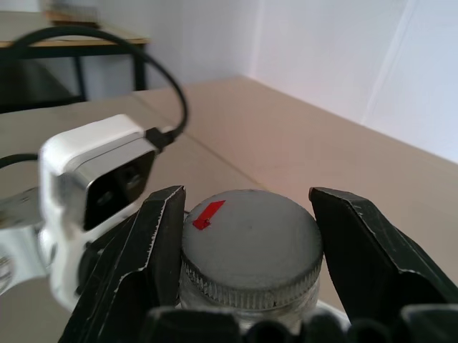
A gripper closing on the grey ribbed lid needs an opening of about 0.04 m.
